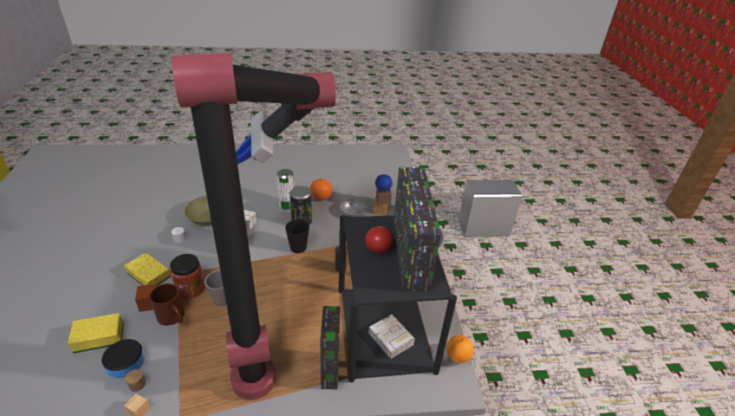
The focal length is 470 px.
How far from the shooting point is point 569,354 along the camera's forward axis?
221.4cm

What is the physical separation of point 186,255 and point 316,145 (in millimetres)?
828

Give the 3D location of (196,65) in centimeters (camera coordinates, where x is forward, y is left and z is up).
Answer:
(67.3, 24.3, 20.3)

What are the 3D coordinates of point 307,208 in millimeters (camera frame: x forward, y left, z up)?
(1470, 187, -1)

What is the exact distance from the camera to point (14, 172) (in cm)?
167.7

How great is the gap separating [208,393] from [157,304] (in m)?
0.253

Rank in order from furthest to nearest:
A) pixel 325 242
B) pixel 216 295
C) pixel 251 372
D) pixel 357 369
pixel 325 242
pixel 216 295
pixel 357 369
pixel 251 372

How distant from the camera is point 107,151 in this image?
1.815m

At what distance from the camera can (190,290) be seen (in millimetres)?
1235

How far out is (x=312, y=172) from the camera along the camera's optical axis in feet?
5.793

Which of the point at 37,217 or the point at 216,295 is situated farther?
the point at 37,217

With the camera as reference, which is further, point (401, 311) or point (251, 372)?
point (401, 311)

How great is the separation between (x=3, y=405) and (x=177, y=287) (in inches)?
16.20

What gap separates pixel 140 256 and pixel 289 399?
61.5cm

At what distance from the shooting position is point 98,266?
133.6cm

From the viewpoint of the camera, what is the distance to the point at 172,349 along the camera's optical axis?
3.718 ft

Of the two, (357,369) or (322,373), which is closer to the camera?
(322,373)

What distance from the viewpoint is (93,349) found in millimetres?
1121

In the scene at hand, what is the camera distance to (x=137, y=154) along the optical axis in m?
1.806

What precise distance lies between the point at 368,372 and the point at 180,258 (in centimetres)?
56.5

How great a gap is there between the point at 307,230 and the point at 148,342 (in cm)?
49.6

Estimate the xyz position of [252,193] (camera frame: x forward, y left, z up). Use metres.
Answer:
(1.645, 0.399, 0.050)

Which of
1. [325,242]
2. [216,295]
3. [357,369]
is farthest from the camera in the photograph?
[325,242]
